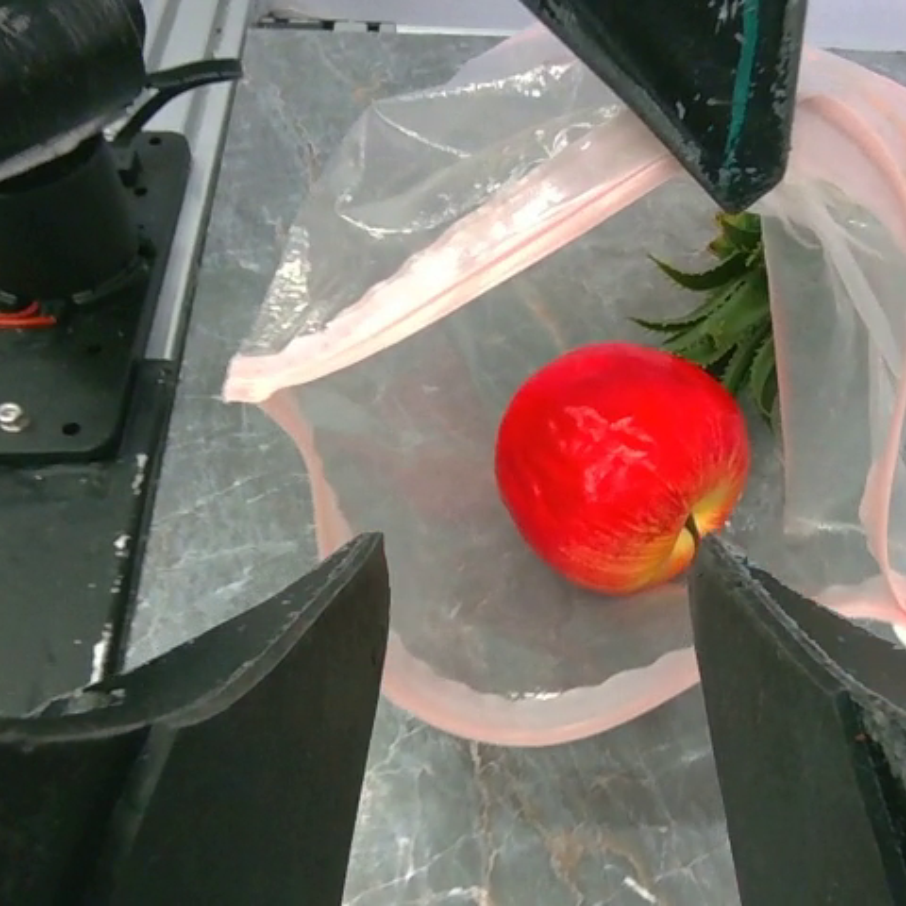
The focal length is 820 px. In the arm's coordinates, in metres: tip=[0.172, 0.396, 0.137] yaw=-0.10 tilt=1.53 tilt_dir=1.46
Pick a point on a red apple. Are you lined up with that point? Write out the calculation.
Red apple: at (623, 467)
Going straight down, the gripper lands at: (486, 760)
Gap right in the picture ≈ 0.031 m
Gap up in the picture ≈ 0.059 m
Picture right, in the arm's axes = (cos(yaw), sin(yaw)) = (cos(-0.10), sin(-0.10)) = (0.995, -0.100)
Picture up, in the arm's axes = (-sin(yaw), cos(yaw)) = (0.100, 0.995)
Move = gap right * picture right + gap up * picture up = 0.031 * (0.995, -0.100) + 0.059 * (0.100, 0.995) = (0.037, 0.056) m
Target = tip + move = (0.172, 0.396) + (0.037, 0.056) = (0.209, 0.452) m
Distance to move = sqrt(0.037^2 + 0.056^2) = 0.067 m
Lined up (within 0.02 m)? 0.067 >= 0.02, so no
